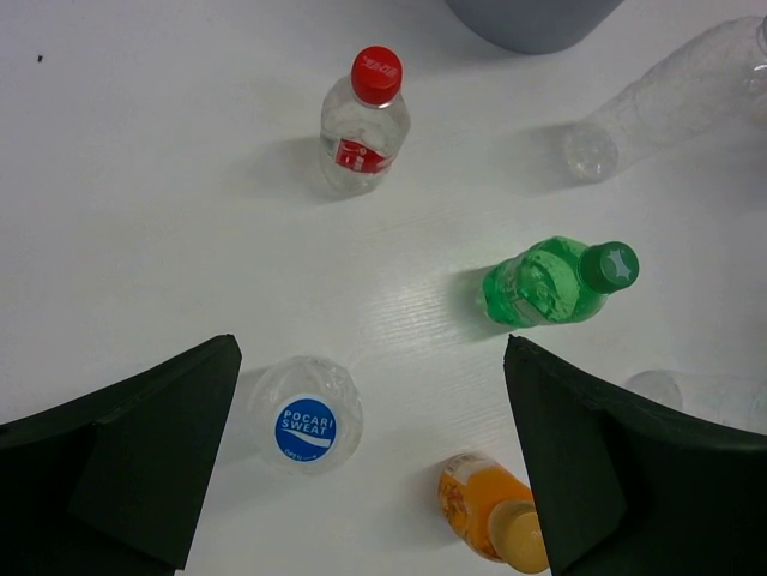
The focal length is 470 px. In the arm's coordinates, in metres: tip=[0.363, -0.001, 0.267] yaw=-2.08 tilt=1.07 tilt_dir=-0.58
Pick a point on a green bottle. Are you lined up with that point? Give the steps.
Green bottle: at (557, 282)
Going straight down, the gripper lands at: (339, 369)
Error right in the picture ≈ 0.142 m
Error up in the picture ≈ 0.054 m
Picture right, in the arm's axes = (cos(yaw), sin(yaw)) = (cos(-2.08), sin(-2.08)) = (-0.487, -0.873)
Picture up, in the arm's axes = (-sin(yaw), cos(yaw)) = (0.873, -0.487)
Move = error right · picture right + error up · picture up = 0.142 · (-0.487, -0.873) + 0.054 · (0.873, -0.487) = (-0.022, -0.150) m
Target = tip + move = (0.363, -0.001) + (-0.022, -0.150) = (0.341, -0.151) m
Distance to move = √((-0.022)² + (-0.150)²) = 0.152 m
Lined up (within 0.02 m)? 0.152 ≥ 0.02, so no
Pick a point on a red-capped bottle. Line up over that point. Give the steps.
Red-capped bottle: at (366, 119)
Going straight down, the gripper lands at: (339, 369)
Error right in the picture ≈ 0.011 m
Error up in the picture ≈ 0.155 m
Picture right, in the arm's axes = (cos(yaw), sin(yaw)) = (cos(-2.08), sin(-2.08)) = (-0.487, -0.873)
Picture up, in the arm's axes = (-sin(yaw), cos(yaw)) = (0.873, -0.487)
Move = error right · picture right + error up · picture up = 0.011 · (-0.487, -0.873) + 0.155 · (0.873, -0.487) = (0.130, -0.085) m
Target = tip + move = (0.363, -0.001) + (0.130, -0.085) = (0.493, -0.086) m
Distance to move = √(0.130² + (-0.085)²) = 0.155 m
Lined up before moving (within 0.02 m)? 0.155 ≥ 0.02, so no
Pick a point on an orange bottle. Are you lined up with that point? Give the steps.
Orange bottle: at (488, 509)
Going straight down, the gripper lands at: (339, 369)
Error right in the picture ≈ 0.099 m
Error up in the picture ≈ -0.098 m
Picture right, in the arm's axes = (cos(yaw), sin(yaw)) = (cos(-2.08), sin(-2.08)) = (-0.487, -0.873)
Picture up, in the arm's axes = (-sin(yaw), cos(yaw)) = (0.873, -0.487)
Move = error right · picture right + error up · picture up = 0.099 · (-0.487, -0.873) + (-0.098) · (0.873, -0.487) = (-0.134, -0.039) m
Target = tip + move = (0.363, -0.001) + (-0.134, -0.039) = (0.229, -0.040) m
Distance to move = √((-0.134)² + (-0.039)²) = 0.140 m
Lined up (within 0.02 m)? 0.140 ≥ 0.02, so no
